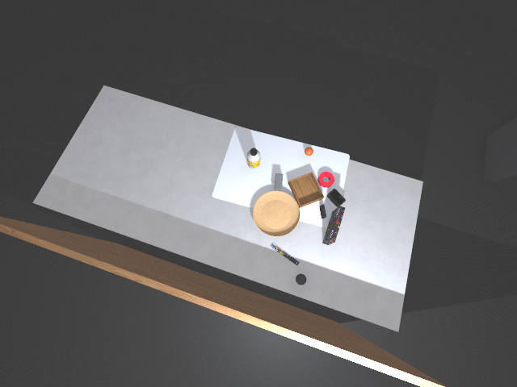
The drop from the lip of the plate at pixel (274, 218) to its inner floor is 0.9in.
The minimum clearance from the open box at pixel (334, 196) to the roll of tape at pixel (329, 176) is 0.8in.
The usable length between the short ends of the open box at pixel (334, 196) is 2.6in.
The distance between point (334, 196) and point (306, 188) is 5.0in.
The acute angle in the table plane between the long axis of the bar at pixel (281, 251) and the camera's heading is 56 deg.
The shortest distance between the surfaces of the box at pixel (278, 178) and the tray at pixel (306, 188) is 1.0in.
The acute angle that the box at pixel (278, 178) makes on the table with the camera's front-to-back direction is 4 deg.
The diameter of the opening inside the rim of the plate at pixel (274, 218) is 7.7in.
